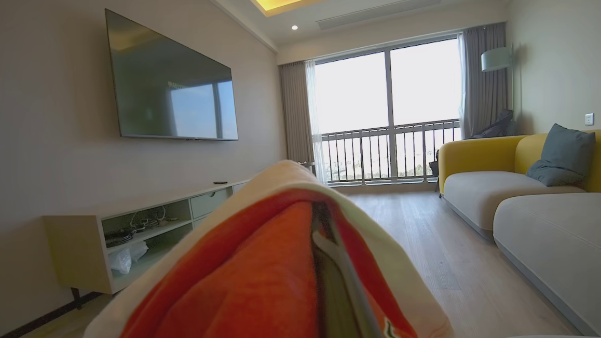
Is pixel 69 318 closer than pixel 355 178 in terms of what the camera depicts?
Yes

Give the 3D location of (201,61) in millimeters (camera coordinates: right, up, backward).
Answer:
(-822, 894, -2117)

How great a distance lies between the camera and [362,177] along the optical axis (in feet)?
11.881

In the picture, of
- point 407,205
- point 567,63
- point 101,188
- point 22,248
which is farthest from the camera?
point 407,205

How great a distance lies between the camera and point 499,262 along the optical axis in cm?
132.1

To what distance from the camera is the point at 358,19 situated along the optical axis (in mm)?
3141

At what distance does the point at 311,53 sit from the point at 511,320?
3.427 m

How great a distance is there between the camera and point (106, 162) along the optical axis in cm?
147.7

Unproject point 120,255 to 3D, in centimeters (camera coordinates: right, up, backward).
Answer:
(-86.0, -41.3, -122.8)

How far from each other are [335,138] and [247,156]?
4.662ft

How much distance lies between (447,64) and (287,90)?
207.8 centimetres

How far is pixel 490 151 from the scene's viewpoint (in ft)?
7.380

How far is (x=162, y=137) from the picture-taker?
1735mm

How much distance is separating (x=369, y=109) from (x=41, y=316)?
3521 mm

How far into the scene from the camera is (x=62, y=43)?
128.7cm

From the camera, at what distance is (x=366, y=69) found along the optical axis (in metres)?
3.464

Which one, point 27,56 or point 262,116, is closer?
point 27,56

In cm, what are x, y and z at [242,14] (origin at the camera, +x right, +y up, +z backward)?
(-65.3, 172.3, -282.1)

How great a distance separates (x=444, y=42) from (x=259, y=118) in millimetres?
2497

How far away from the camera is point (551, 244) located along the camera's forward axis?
870 mm

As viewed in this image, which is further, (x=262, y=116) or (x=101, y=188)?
(x=262, y=116)

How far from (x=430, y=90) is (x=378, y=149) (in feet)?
3.245

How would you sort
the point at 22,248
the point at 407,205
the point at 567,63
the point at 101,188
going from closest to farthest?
the point at 22,248 < the point at 101,188 < the point at 567,63 < the point at 407,205
